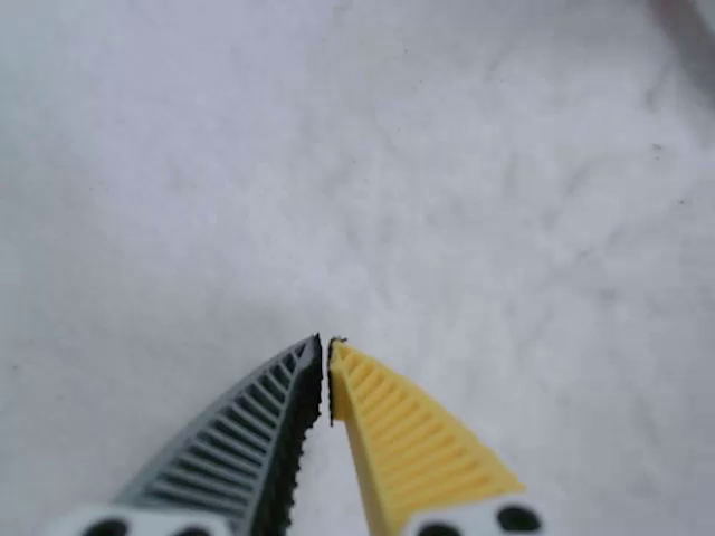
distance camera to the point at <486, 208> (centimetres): 15.2
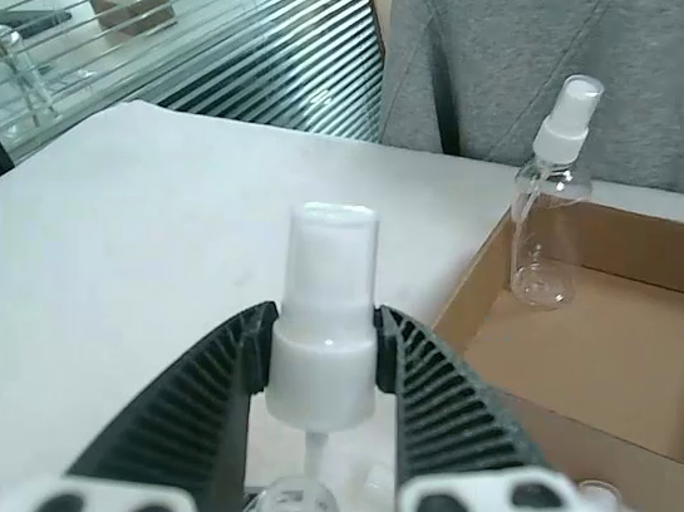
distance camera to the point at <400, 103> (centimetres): 59.0
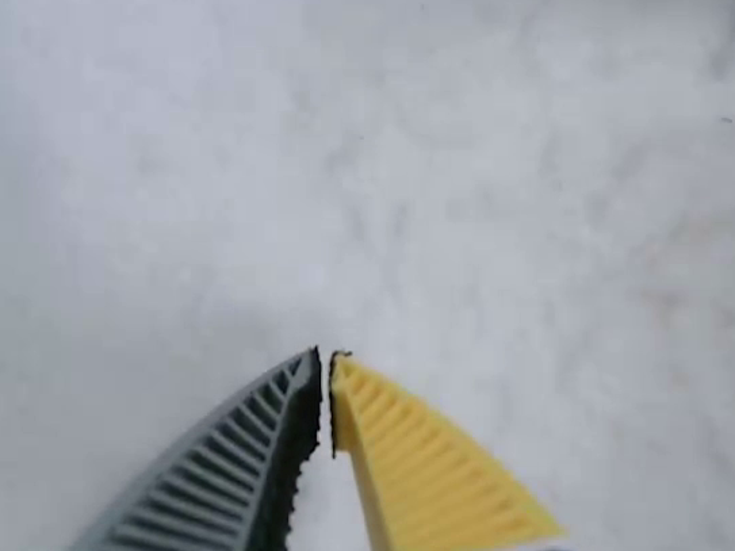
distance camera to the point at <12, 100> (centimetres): 15.1
